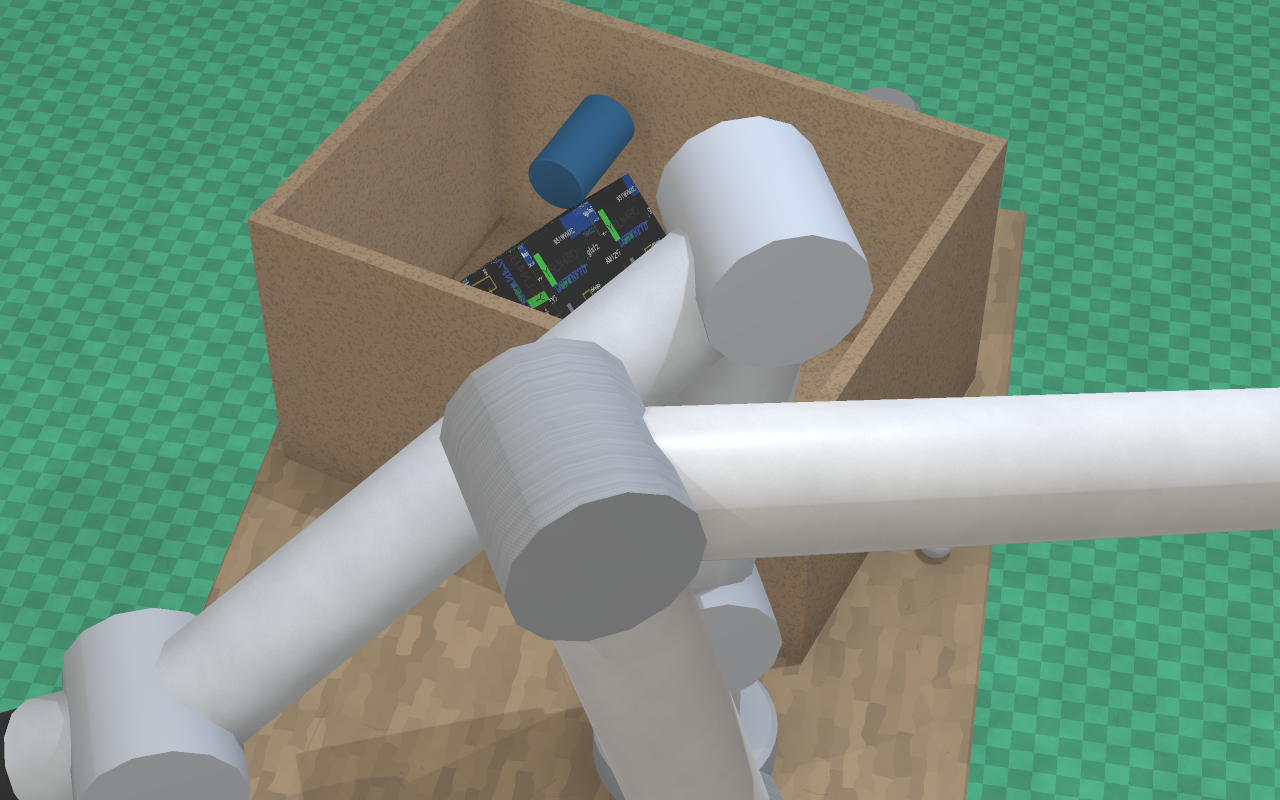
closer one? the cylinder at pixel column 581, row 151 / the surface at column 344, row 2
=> The cylinder at pixel column 581, row 151.
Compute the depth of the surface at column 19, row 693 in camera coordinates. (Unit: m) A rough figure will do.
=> 2.4 meters.
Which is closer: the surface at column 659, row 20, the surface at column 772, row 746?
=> The surface at column 772, row 746.
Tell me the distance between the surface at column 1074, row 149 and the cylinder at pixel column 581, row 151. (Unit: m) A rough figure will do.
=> 1.5 meters.
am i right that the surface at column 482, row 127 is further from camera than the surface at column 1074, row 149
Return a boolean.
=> False
